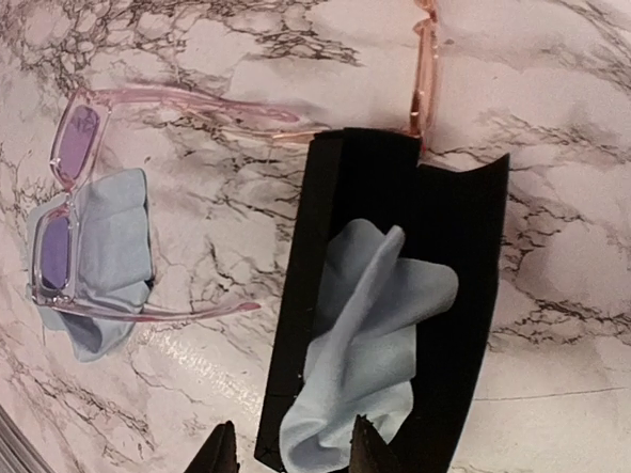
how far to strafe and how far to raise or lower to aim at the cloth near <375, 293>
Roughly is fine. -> Right by 4 cm, up by 1 cm
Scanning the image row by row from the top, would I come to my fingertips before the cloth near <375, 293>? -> No
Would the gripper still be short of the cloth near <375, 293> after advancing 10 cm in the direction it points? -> No
